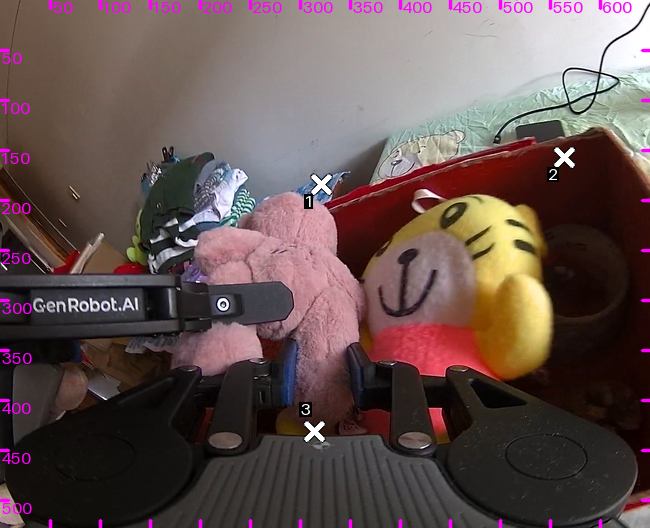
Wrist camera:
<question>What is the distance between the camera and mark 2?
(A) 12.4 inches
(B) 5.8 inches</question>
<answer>B</answer>
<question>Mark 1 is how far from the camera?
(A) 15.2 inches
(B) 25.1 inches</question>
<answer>B</answer>
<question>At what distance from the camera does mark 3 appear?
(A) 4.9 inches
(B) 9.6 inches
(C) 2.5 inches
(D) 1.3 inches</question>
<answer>A</answer>
